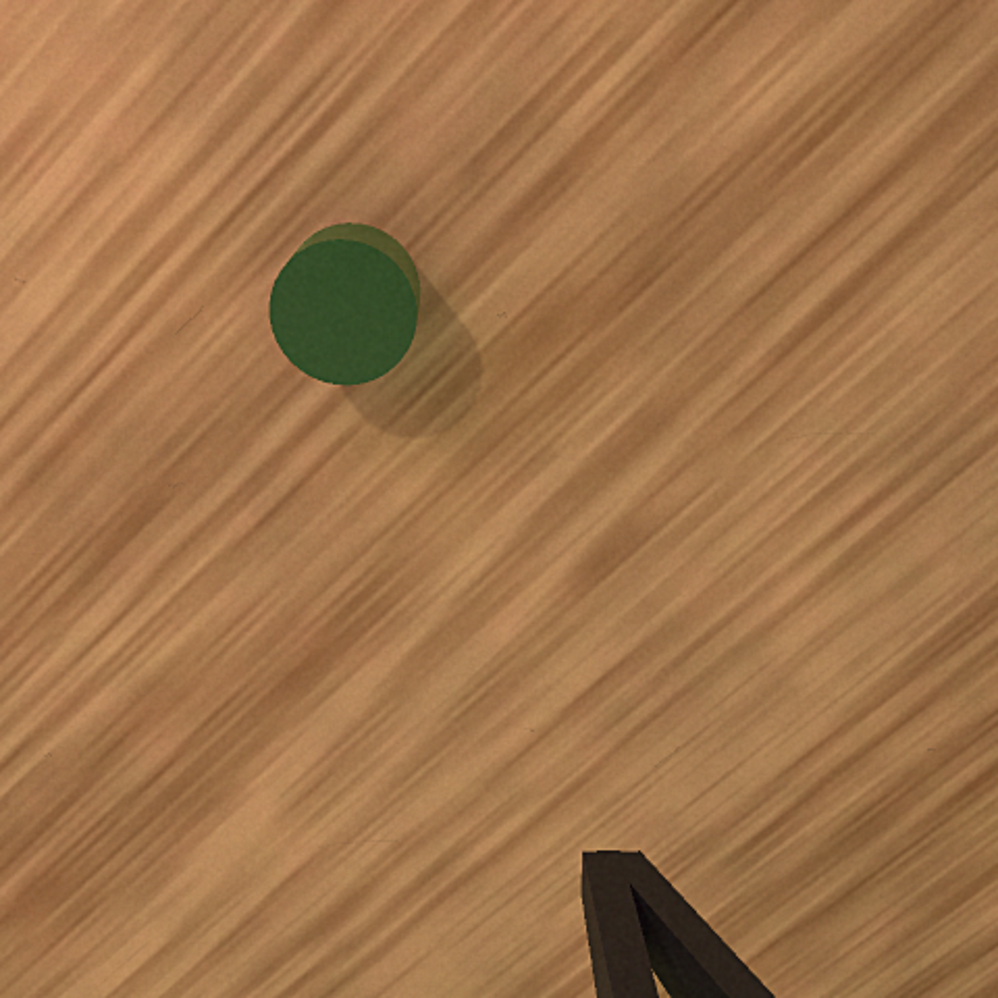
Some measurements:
vertical offset of the cylinder from the tool axis in the gripper's frame, in meters?
Answer: Up: 0.008 m
The surface at <198, 148>: nearer than 0.1 m to the end effector's fingertips? Answer yes or no.
Answer: No
how about the surface at <974, 926>, up or down from the gripper's centerline in the gripper cam?
Answer: Down
